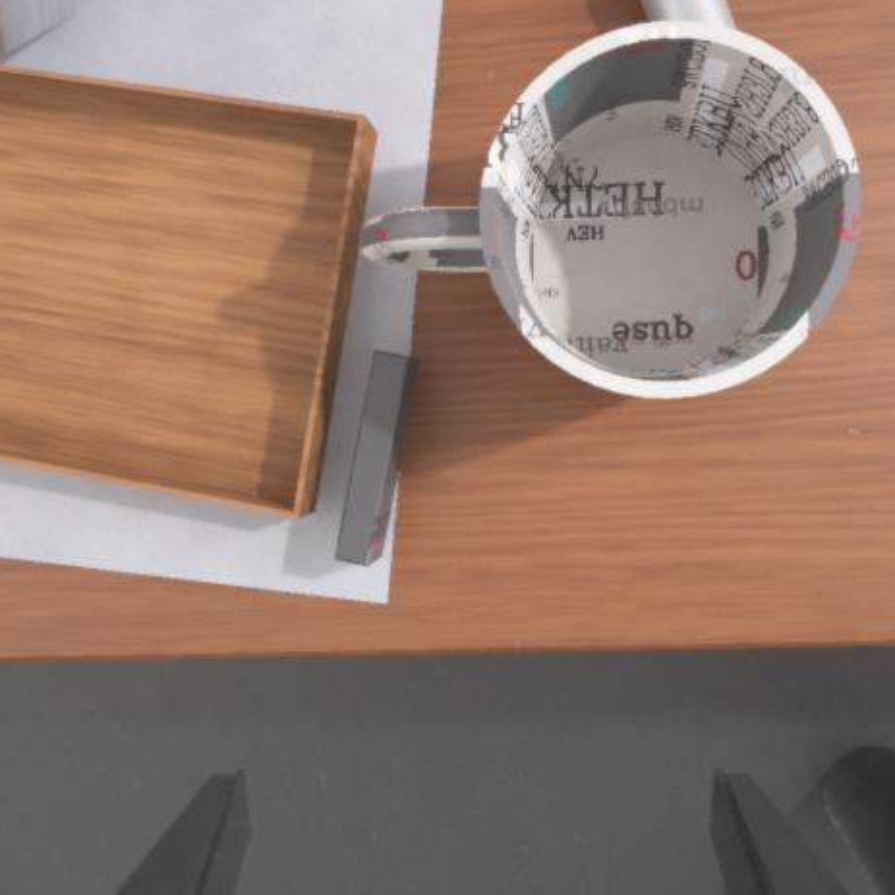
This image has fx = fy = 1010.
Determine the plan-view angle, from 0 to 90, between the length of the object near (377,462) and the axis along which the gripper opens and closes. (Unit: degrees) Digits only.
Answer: 78
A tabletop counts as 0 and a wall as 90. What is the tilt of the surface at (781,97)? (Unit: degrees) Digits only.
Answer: 88
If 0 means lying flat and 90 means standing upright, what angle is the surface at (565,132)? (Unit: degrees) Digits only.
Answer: 86
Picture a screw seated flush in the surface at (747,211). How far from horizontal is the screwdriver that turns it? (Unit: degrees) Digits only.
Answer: 89
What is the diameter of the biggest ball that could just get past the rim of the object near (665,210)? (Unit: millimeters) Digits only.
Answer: 77
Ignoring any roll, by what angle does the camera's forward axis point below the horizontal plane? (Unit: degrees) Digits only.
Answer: 82
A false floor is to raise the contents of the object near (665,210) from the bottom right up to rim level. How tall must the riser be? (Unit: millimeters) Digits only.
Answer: 65
